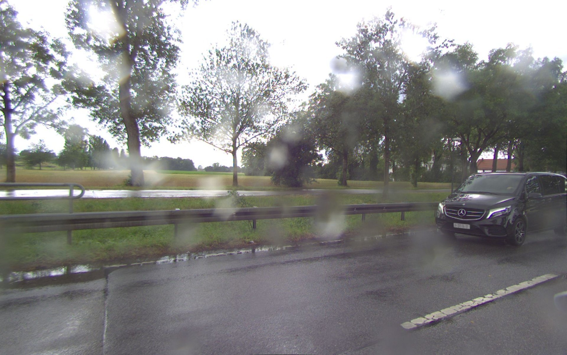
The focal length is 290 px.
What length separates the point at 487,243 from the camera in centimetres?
767

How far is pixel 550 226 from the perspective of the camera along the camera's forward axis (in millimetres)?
8147

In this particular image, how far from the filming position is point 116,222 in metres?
5.85

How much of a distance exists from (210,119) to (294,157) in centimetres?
905

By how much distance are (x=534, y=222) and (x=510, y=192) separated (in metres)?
1.12

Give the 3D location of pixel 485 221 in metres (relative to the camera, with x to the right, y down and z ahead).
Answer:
(5.41, 1.09, 7.89)

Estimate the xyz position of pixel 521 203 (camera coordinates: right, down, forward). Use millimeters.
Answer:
(6184, 611, 7634)

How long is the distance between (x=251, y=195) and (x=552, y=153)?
3317cm

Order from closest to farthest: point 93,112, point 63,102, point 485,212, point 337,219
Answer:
point 485,212
point 337,219
point 63,102
point 93,112

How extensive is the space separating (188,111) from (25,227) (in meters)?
19.3

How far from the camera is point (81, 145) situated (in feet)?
65.3

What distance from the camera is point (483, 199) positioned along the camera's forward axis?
7.94 metres

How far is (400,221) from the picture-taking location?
32.6 feet

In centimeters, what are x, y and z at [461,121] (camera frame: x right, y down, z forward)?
(1595, -508, 2635)

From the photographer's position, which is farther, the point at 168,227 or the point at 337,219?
the point at 337,219

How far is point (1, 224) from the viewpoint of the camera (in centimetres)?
502

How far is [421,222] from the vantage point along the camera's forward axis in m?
10.1

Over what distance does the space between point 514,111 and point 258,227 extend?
960 inches

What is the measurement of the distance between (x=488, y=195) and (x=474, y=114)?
731 inches

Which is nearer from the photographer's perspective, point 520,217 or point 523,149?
point 520,217

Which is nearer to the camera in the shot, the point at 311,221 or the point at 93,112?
the point at 311,221

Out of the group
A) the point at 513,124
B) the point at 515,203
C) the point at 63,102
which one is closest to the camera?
the point at 515,203

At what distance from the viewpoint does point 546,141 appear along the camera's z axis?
92.7ft
